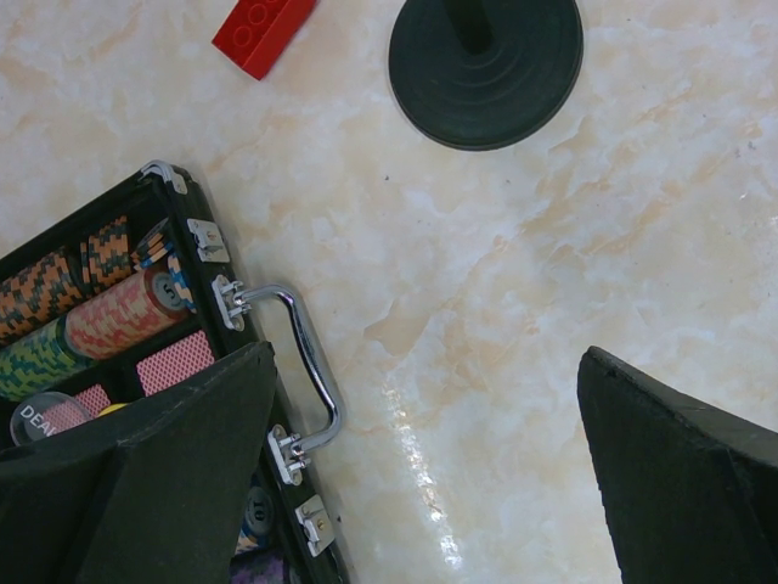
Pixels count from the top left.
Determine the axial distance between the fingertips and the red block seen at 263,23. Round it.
25 cm
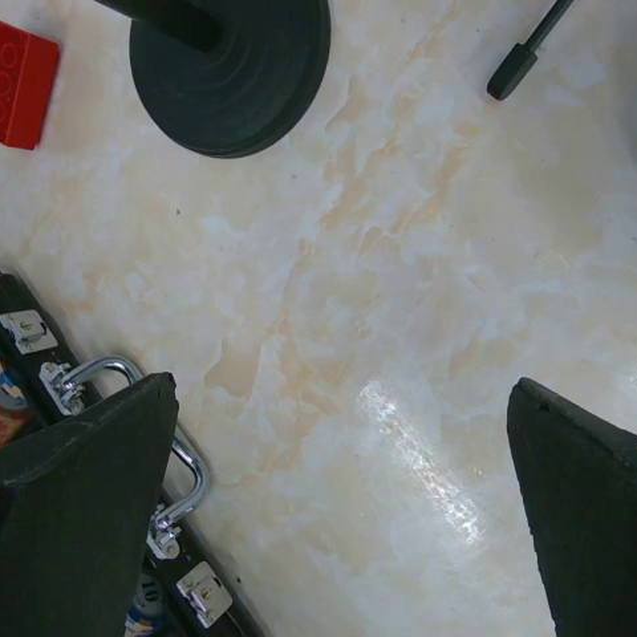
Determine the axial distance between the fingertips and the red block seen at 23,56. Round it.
23 cm
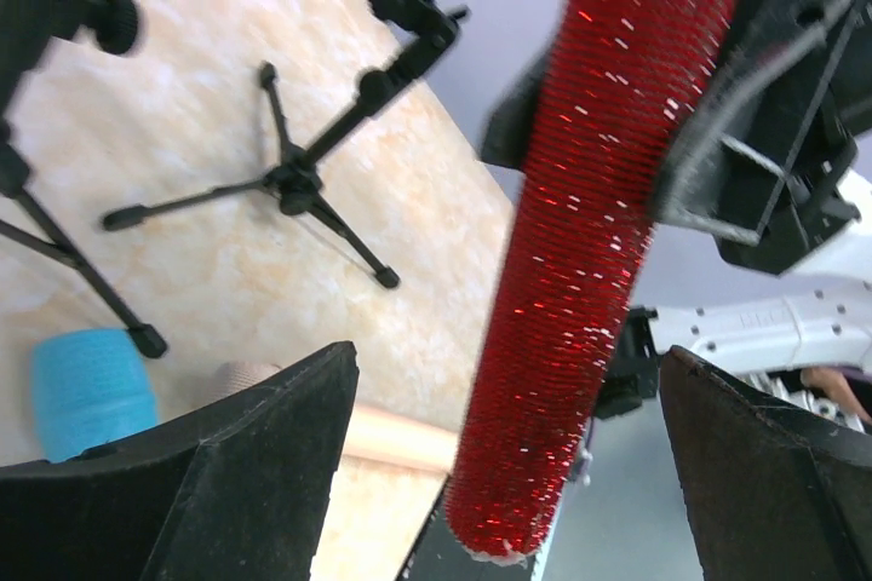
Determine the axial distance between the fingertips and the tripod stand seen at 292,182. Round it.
22 cm
